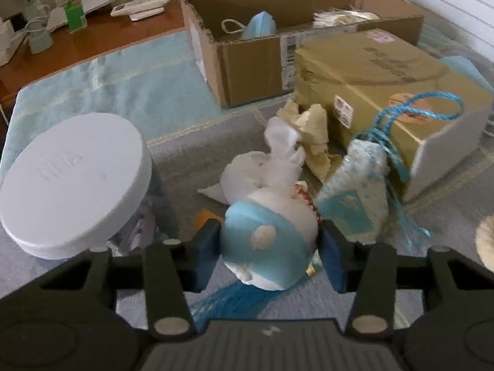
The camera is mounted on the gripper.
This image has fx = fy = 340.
the round plush toy located at (268, 238) measured width (cm) = 3.8
est. distance the round plush toy located at (268, 238) to the cardboard carton located at (358, 74) (cm) = 14.4
the cardboard carton located at (358, 74)-the round plush toy located at (268, 238) closer to camera = round plush toy
